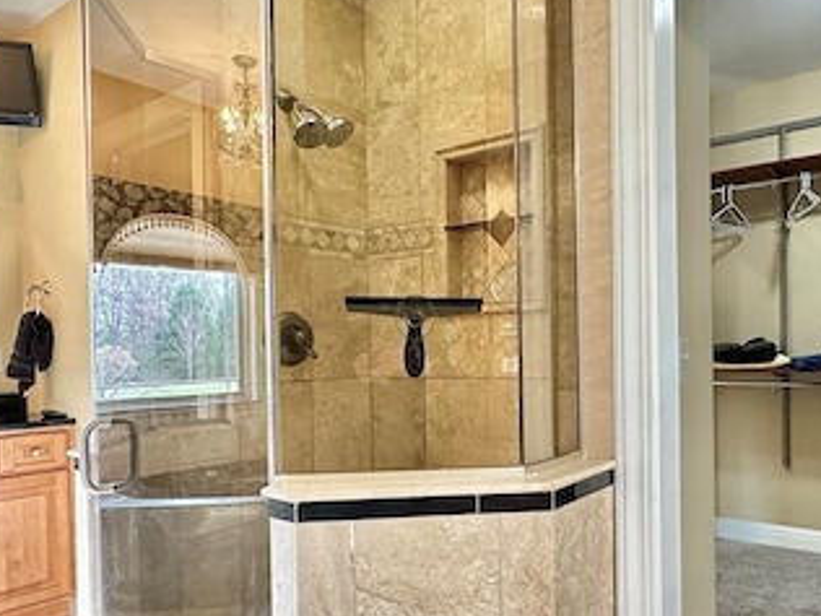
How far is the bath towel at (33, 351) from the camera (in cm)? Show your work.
Endpoints: (42, 311), (21, 394)
Physical size ≈ 38.0 cm
Size in pixels = sqrt((42 - 21)^2 + (394 - 311)^2) = 86 px
Focal length ≈ 660 px
Depth = focal length * physical size / size in pixels = 660 * 38.0 / 86 = 291.6 cm
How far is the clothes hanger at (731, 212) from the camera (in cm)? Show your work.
Endpoints: (729, 185), (729, 237)
Physical size ≈ 28.6 cm
Size in pixels = 237 - 185 = 52 px
Depth = focal length * physical size / size in pixels = 660 * 28.6 / 52 = 363.0 cm
